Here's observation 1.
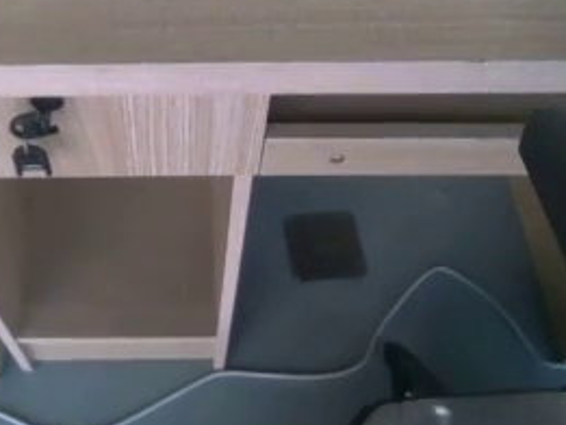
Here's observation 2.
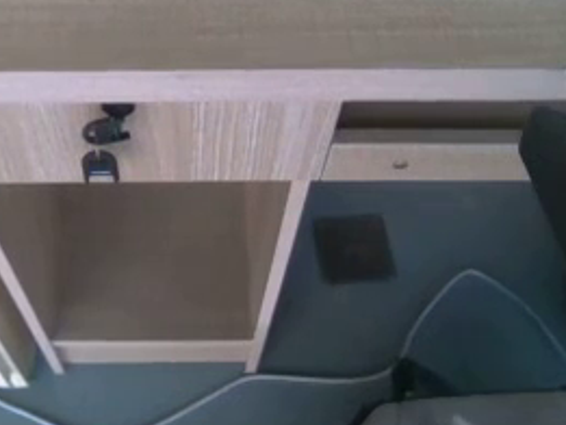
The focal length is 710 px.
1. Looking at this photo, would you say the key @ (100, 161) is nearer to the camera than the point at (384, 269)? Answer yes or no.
yes
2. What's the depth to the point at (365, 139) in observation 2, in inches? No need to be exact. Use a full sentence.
The distance from the camera to the point at (365, 139) in observation 2 is 21 inches.
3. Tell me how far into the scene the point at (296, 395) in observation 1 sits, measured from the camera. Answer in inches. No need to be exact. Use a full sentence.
As far as I can tell, the point at (296, 395) in observation 1 is 41 inches from the camera.
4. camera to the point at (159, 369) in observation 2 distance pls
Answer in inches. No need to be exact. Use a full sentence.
As far as I can tell, the point at (159, 369) in observation 2 is 41 inches from the camera.
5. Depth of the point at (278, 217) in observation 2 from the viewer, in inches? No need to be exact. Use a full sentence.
The camera is separated from the point at (278, 217) in observation 2 by 26 inches.
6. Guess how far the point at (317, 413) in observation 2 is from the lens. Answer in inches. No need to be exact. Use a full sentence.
The depth at the point at (317, 413) in observation 2 is 41 inches.
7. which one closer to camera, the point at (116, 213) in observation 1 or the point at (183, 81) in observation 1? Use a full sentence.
In the depth comparison of the point at (116, 213) in observation 1 and the point at (183, 81) in observation 1, the closer one is the point at (183, 81) in observation 1.
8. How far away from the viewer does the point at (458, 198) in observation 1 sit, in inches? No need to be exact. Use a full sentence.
The point at (458, 198) in observation 1 is at a depth of 48 inches.
